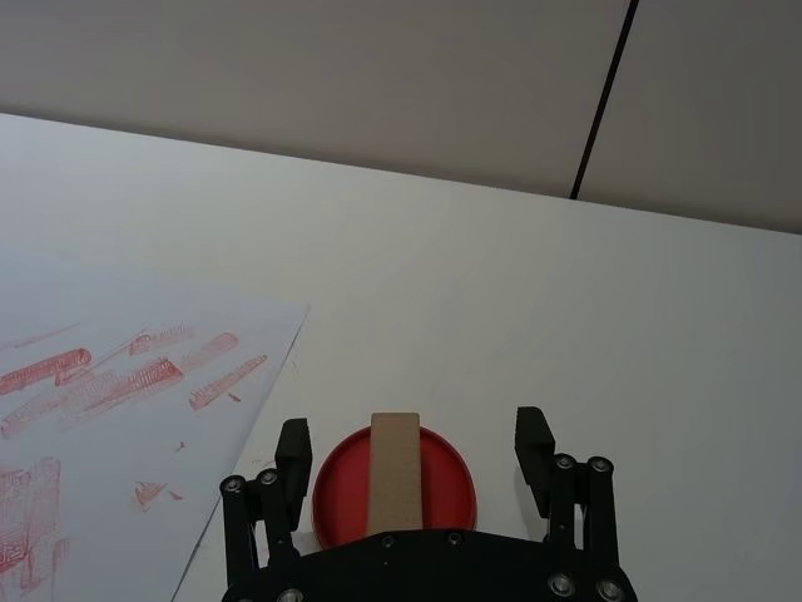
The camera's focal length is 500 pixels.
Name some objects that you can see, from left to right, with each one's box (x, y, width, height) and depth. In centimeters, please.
- white paper sheet: [0, 248, 306, 354], 23.5 cm
- red round dish: [312, 428, 164, 120], 20.1 cm
- brown wooden block: [367, 413, 55, 121], 17.4 cm

